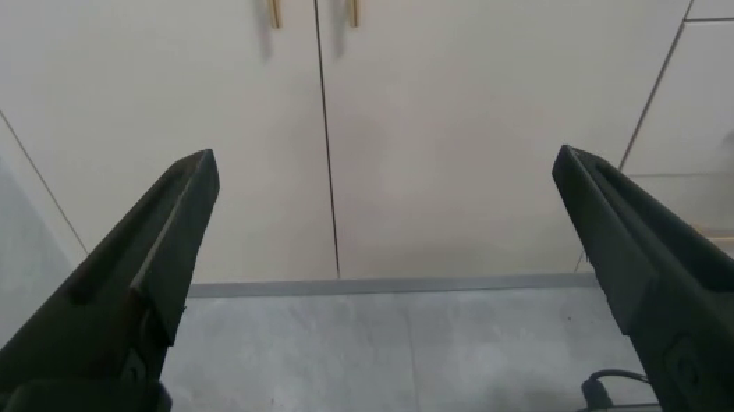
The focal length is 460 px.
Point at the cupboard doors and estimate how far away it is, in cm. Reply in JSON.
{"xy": [468, 110], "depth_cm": 56.9}
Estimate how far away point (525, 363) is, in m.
0.769
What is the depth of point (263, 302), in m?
0.883
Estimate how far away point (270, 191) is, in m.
0.648
